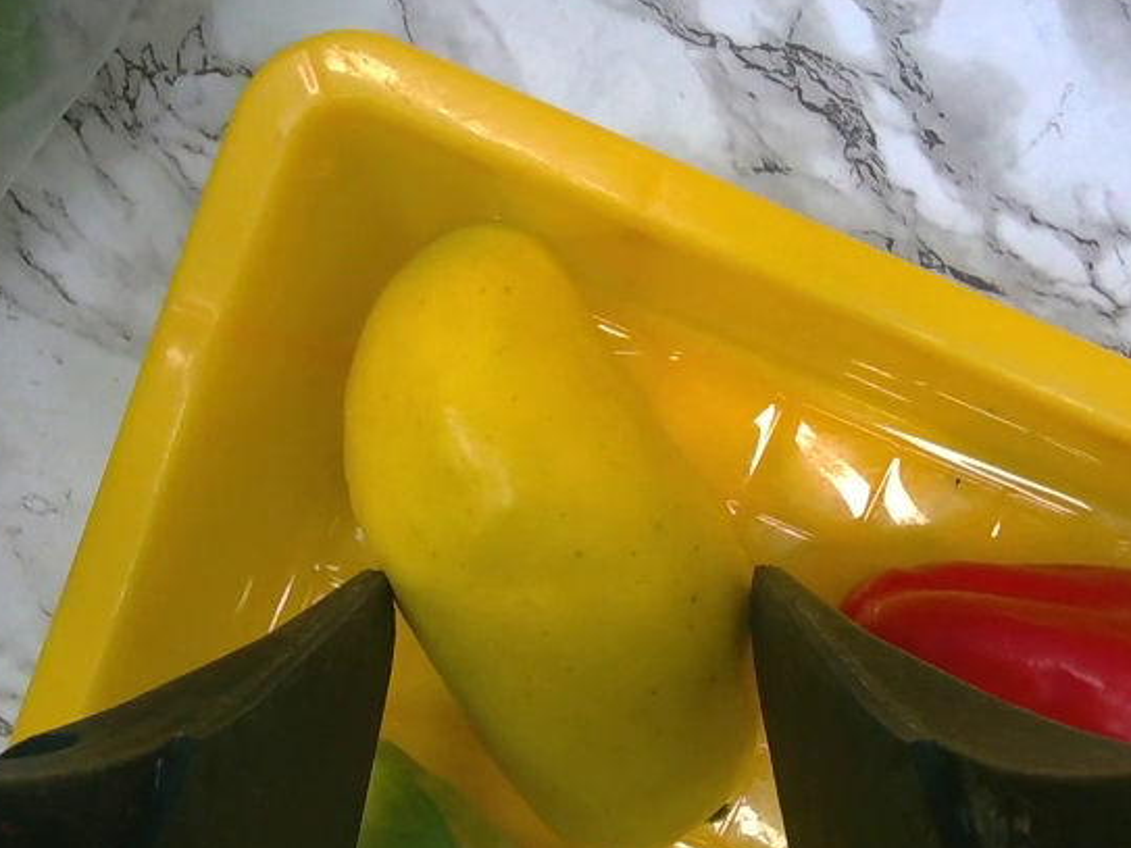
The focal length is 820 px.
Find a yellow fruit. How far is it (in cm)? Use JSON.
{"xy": [567, 569], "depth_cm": 12.2}
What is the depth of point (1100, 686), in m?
0.116
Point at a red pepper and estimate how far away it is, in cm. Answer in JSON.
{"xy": [1123, 653], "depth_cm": 11.8}
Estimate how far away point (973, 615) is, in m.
0.130
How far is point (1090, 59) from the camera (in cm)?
17.7
